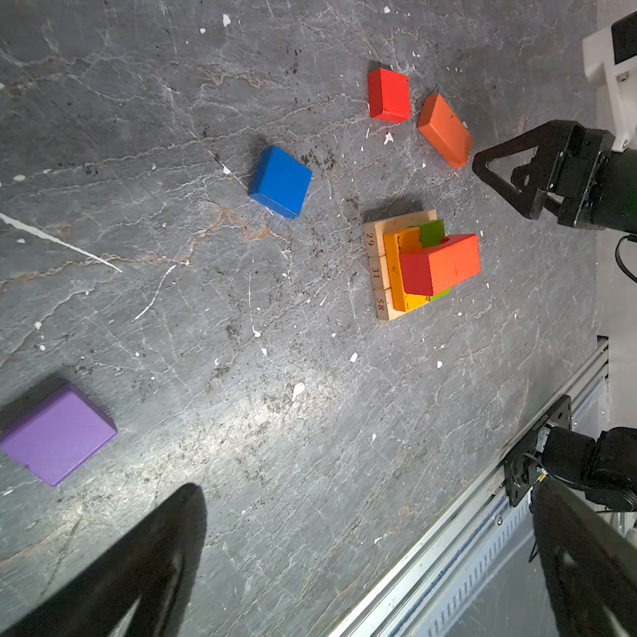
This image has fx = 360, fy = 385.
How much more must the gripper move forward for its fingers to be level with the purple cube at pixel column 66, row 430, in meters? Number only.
0.059
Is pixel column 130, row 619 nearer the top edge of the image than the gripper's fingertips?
no
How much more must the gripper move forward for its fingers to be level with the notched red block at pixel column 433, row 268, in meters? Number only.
0.170
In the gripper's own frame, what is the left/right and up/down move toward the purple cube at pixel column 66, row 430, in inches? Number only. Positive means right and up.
[-5.3, -1.3]
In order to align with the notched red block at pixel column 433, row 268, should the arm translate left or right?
right
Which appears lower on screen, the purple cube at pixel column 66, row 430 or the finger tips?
the finger tips
